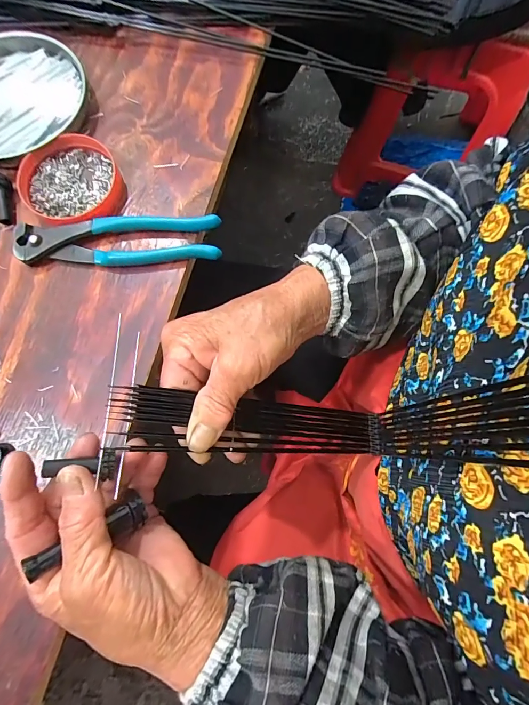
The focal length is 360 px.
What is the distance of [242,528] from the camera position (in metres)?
0.430

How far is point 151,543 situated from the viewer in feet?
0.735

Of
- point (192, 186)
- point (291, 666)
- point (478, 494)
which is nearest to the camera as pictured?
point (478, 494)

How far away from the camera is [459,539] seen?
0.567 ft

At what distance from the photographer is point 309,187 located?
1.205 metres

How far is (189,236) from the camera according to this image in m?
0.301

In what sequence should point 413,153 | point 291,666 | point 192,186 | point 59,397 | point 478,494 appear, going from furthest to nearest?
point 413,153, point 192,186, point 59,397, point 291,666, point 478,494

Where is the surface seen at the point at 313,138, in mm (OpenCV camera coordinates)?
(170, -745, 1242)

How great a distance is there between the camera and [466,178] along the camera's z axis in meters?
0.252

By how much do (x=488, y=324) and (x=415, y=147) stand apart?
50.54 inches

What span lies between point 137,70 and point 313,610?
46.5 centimetres

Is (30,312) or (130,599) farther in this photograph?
(30,312)

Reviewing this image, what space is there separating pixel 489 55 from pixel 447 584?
0.967 metres

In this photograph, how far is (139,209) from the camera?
31.0 centimetres

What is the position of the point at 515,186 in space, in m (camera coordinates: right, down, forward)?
(0.138, -0.091, 0.196)

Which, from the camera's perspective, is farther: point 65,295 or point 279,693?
point 65,295

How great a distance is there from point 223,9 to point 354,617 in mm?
531

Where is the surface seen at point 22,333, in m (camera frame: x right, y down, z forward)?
(-0.193, -0.015, 0.284)

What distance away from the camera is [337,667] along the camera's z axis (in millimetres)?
209

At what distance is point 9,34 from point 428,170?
1.328 ft

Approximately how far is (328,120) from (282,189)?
0.341 m

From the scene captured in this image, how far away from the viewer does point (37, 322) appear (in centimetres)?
28.5
